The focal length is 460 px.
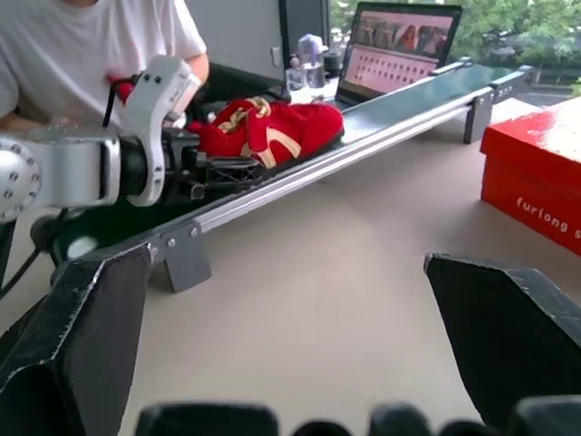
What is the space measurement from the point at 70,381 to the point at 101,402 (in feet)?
0.04

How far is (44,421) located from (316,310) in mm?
340

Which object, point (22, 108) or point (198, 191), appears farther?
point (22, 108)

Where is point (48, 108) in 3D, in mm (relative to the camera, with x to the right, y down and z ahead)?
(-469, -214, 857)

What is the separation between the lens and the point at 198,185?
1.285ft

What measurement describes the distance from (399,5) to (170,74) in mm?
631

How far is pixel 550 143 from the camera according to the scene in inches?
16.76

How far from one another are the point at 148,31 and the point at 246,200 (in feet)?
2.08

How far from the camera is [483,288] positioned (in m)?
0.08

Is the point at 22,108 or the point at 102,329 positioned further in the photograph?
the point at 22,108

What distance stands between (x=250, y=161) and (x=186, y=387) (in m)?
0.21

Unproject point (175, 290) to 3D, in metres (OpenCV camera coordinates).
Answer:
(-0.107, 0.068, 0.414)

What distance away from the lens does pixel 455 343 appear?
0.09m

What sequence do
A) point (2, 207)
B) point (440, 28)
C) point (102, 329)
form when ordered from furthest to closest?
point (440, 28), point (2, 207), point (102, 329)

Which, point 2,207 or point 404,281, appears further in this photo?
point 404,281

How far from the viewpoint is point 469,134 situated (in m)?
0.63

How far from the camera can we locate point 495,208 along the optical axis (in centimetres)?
49.1

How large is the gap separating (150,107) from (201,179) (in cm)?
7.4

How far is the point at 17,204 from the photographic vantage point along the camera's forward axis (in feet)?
0.97

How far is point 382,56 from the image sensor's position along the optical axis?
2.926 feet

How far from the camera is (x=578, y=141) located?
42.3cm

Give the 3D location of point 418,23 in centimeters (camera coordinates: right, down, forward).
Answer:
(22.2, -33.9, 81.9)

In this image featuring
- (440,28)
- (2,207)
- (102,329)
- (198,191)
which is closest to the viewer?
(102,329)
